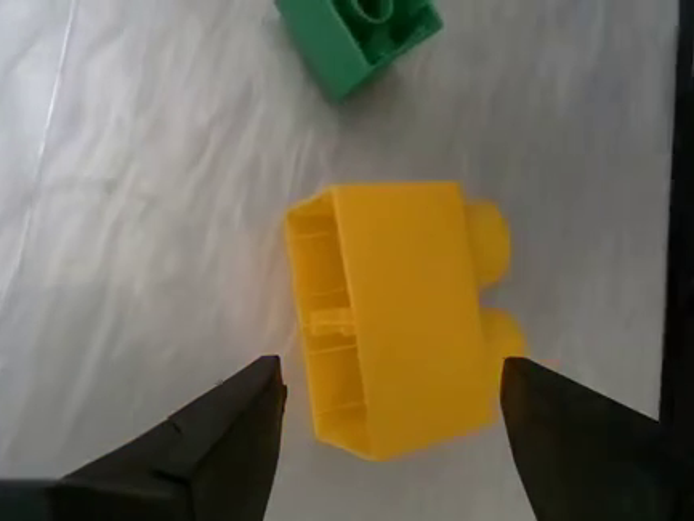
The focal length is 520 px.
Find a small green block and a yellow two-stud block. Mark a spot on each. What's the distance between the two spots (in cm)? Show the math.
Small green block: pixel (351, 34), depth: about 13.7 cm
Yellow two-stud block: pixel (398, 247), depth: about 12.6 cm
Gap in the image plane: about 5.9 cm
Depth gap = 13.7 - 12.6 = 1.1 cm
Total distance = sqrt(gap in the image plane^2 + depth gap^2) = sqrt(5.9^2 + 1.1^2) = 6.0 cm
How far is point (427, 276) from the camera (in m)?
0.129
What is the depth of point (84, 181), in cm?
12.2
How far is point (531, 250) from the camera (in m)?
0.189
